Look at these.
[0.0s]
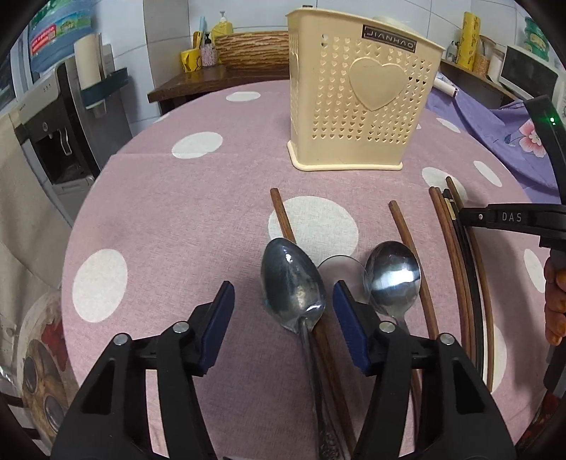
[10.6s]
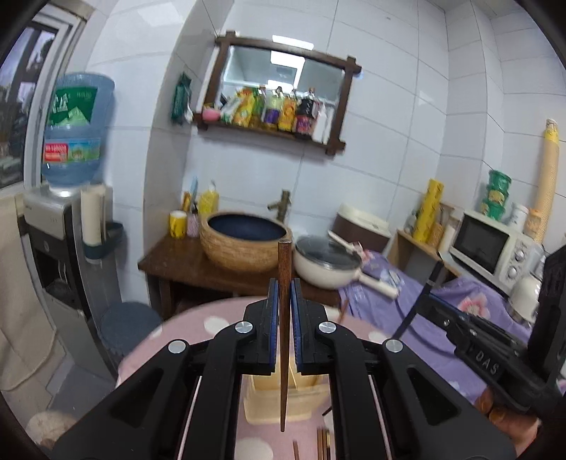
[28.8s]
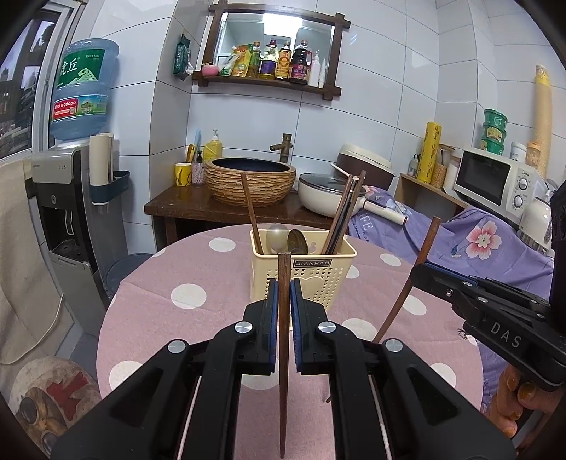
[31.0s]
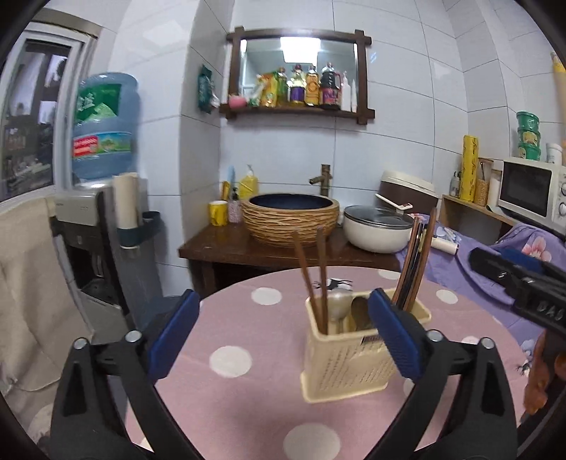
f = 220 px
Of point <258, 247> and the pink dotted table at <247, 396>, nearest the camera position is the pink dotted table at <247, 396>.
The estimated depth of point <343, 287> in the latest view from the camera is 21 in.
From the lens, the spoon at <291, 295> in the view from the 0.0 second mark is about 4 in away.
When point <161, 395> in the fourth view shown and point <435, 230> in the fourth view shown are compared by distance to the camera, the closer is point <161, 395> in the fourth view shown.
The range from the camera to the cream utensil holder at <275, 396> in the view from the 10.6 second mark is 10 in.
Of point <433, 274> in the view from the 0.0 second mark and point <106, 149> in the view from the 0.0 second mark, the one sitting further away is point <106, 149> in the view from the 0.0 second mark.
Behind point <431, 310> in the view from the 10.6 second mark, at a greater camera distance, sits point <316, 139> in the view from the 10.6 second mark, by 32 in.
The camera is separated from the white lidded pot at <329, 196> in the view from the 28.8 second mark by 30 in.
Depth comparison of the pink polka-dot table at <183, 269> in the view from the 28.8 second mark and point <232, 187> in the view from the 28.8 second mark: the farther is point <232, 187> in the view from the 28.8 second mark.
